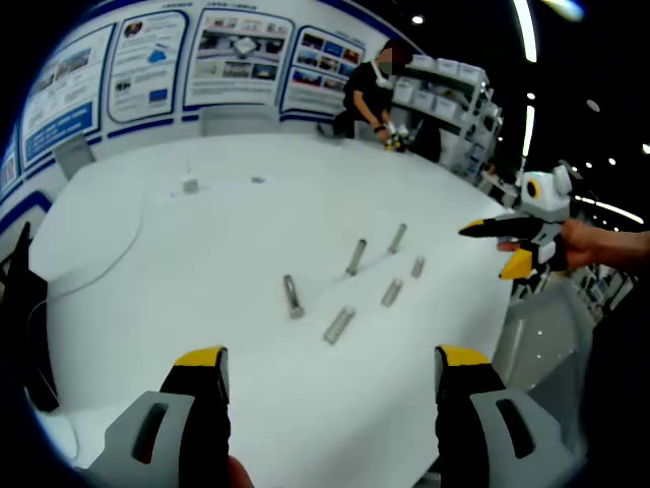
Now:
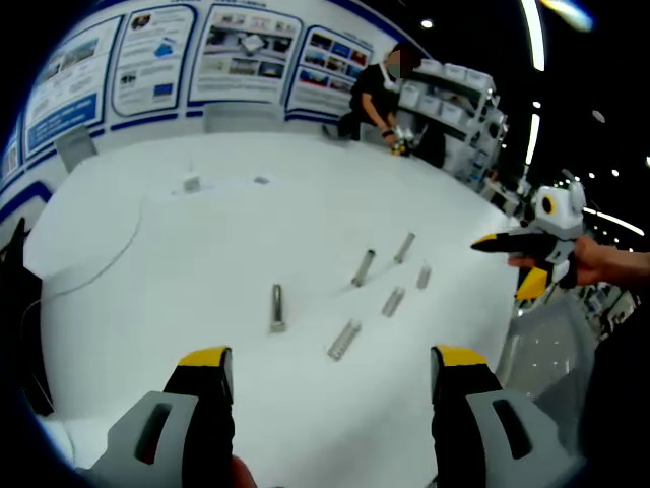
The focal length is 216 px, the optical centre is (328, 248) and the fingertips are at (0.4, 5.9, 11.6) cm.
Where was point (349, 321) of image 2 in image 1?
[344, 307]
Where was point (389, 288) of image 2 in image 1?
[386, 279]
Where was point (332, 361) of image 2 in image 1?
[328, 345]
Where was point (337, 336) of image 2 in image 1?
[332, 321]
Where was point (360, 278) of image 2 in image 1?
[353, 267]
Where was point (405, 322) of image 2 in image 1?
[401, 310]
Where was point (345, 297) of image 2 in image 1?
[341, 286]
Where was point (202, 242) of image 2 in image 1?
[202, 239]
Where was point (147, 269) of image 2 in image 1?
[150, 267]
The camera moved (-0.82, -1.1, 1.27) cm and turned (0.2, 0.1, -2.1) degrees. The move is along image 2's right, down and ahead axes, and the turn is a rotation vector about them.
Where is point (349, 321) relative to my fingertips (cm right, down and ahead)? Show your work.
In image 1: (344, 307)
Lens distortion: too large to triangulate
Estimated depth ≈ 24.9 cm
Right of the camera ≈ 2.6 cm
Down from the camera ≈ 8.8 cm
Offset = (right, down, depth) − fingertips = (2.6, 8.8, 24.9) − (0.4, 5.9, 11.6) = (2.2, 2.9, 13.3) cm
Between the fingers? no
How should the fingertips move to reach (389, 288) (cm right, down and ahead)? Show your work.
In image 1: (386, 279)
Lens distortion: small
Without the rotation = (386, 279) rotated by (-0.2, -0.1, 2.1) degrees = (384, 282)
Parallax in y = 282 − 288 = -6 px, too small to triangulate
Estimated depth ≈ 31.3 cm
Right of the camera ≈ 9.2 cm
Down from the camera ≈ 5.9 cm
Offset = (right, down, depth) − fingertips = (9.2, 5.9, 31.3) − (0.4, 5.9, 11.6) = (8.8, 0.0, 19.7) cm
Between the fingers? no
